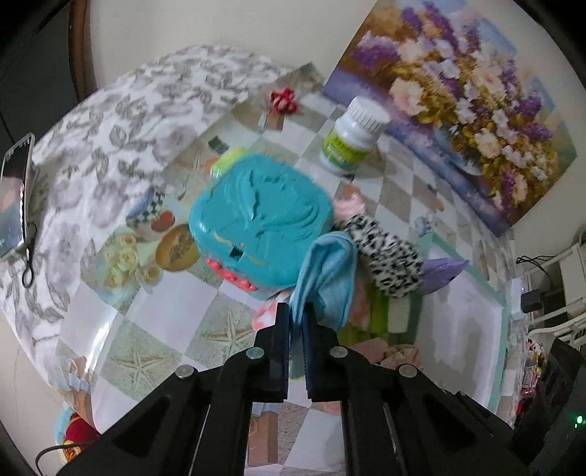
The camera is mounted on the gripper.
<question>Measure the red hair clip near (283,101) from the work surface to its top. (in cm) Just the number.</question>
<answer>2.8</answer>
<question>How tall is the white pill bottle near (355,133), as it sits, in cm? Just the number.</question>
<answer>10.1</answer>
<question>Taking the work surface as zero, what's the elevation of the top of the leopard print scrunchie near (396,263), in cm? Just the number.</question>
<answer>8.7</answer>
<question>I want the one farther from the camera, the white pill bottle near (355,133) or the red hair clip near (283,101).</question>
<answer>red hair clip</answer>
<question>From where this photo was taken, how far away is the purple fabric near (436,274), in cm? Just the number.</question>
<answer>19.6</answer>
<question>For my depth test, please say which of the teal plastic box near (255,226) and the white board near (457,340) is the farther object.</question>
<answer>white board</answer>
